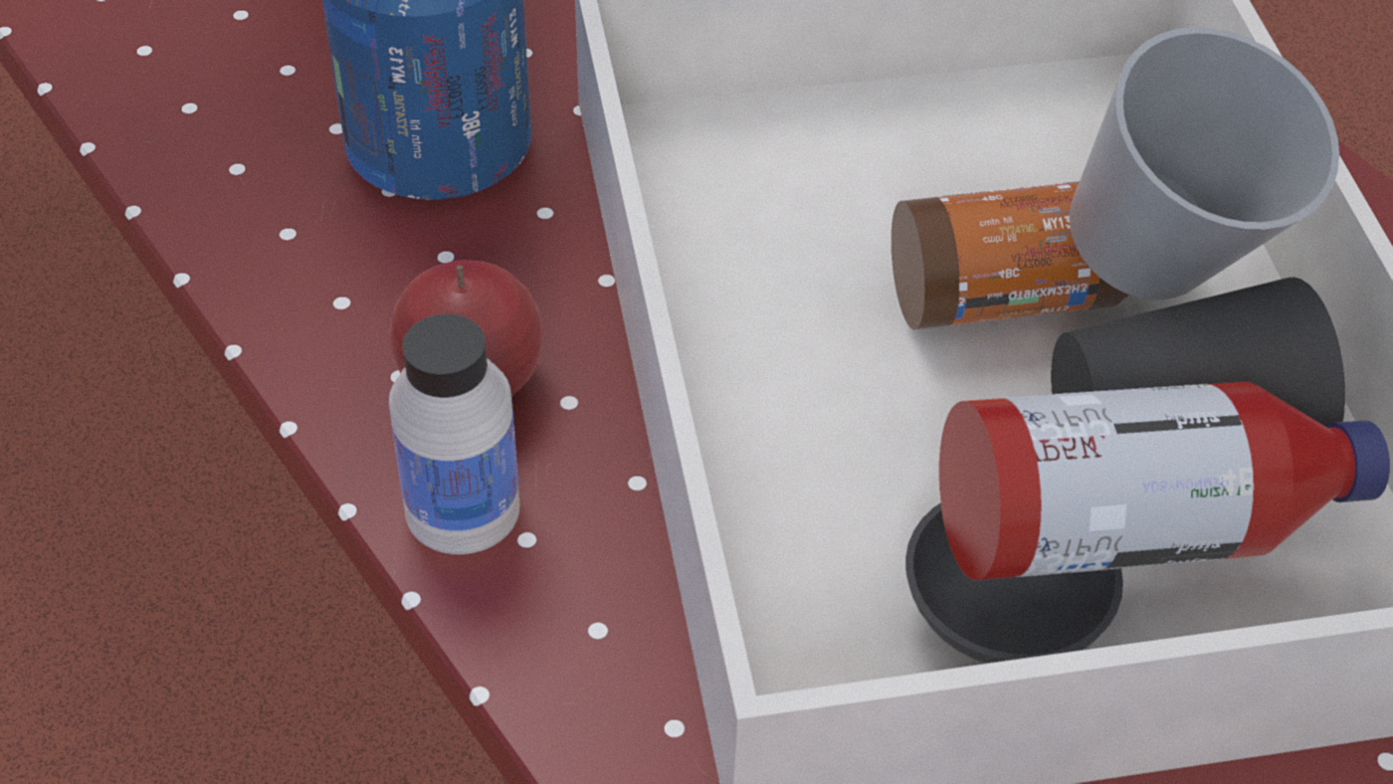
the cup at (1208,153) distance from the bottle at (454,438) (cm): 33.6
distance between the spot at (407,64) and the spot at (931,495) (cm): 28.8
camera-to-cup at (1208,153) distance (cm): 82.2
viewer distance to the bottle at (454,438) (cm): 72.7
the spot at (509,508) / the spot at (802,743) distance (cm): 17.4
